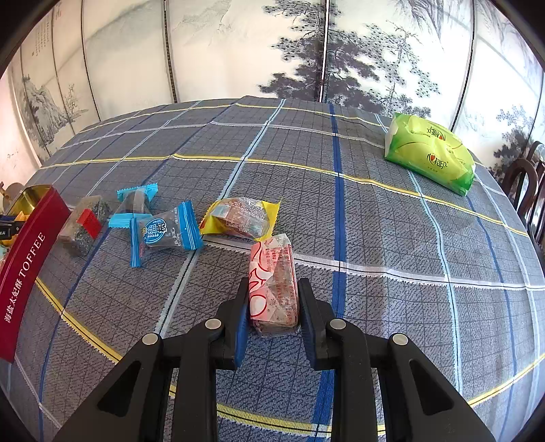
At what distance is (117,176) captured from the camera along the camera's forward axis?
218mm

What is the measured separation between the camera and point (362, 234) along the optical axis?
159mm

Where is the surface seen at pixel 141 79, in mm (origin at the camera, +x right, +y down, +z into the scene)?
(-488, -561, 503)

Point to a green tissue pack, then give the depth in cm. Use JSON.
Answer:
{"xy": [429, 153], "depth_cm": 19.2}

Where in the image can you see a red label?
(83, 224)

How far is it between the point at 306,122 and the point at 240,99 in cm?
20.2

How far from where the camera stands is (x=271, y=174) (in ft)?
0.676

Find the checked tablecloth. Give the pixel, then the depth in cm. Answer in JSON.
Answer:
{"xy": [375, 221], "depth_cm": 16.7}

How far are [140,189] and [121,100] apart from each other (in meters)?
0.825

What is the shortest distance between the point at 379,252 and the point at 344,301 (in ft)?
0.170

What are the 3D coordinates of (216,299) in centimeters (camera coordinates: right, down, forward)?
(-3.6, 4.3, 12.4)

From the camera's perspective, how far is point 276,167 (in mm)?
215

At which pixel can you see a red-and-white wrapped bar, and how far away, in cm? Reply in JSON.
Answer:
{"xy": [273, 282], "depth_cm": 10.0}

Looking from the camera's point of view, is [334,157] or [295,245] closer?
[295,245]

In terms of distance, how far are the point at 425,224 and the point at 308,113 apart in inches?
11.19

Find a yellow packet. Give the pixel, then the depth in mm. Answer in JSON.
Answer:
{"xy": [240, 218], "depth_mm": 140}

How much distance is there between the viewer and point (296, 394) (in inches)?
3.43

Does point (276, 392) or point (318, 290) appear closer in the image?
point (276, 392)

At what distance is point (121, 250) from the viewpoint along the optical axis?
0.146 m

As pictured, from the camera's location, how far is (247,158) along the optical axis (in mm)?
227

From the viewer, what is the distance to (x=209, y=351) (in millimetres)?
64

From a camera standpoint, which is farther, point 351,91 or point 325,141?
point 351,91
